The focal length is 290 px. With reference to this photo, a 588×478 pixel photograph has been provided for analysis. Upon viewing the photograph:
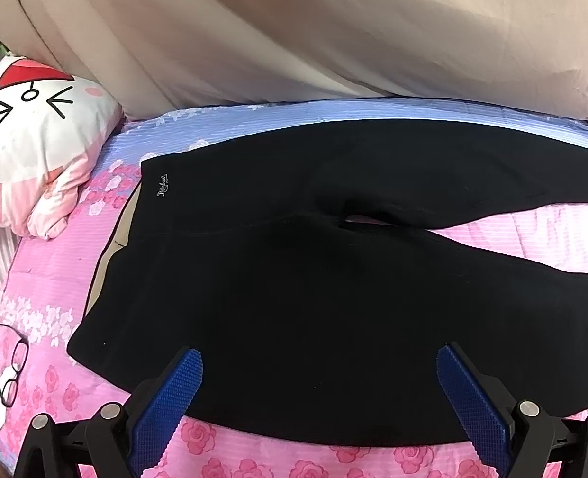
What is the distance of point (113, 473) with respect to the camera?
4.1 cm

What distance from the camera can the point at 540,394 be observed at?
17.9 centimetres

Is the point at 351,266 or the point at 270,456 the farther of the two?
the point at 351,266

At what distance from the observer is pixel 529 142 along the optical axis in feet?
1.234

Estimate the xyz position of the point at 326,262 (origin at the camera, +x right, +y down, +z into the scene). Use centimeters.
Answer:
(3.3, 2.3, 29.6)

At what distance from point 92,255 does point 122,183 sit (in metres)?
0.148

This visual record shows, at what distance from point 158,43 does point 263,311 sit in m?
0.451

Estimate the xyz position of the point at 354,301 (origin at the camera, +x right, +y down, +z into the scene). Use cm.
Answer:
(5.6, 5.8, 26.7)

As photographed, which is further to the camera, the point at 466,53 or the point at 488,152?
the point at 488,152

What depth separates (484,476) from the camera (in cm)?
14.8

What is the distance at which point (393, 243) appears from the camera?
0.299m

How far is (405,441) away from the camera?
0.606 feet

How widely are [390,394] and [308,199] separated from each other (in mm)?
227

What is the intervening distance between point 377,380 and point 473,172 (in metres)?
0.308

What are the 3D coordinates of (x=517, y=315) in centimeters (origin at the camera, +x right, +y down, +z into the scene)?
(23.2, 7.6, 23.5)

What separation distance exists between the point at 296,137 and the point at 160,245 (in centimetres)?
23.7

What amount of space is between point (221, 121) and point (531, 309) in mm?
555

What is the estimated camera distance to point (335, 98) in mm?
485

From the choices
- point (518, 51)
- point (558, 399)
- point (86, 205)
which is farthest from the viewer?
point (86, 205)

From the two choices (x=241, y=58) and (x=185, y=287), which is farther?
(x=241, y=58)

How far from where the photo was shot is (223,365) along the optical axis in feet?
0.812

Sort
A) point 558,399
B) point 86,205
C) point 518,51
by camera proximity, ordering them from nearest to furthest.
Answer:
1. point 558,399
2. point 518,51
3. point 86,205

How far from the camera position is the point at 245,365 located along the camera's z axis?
9.62 inches
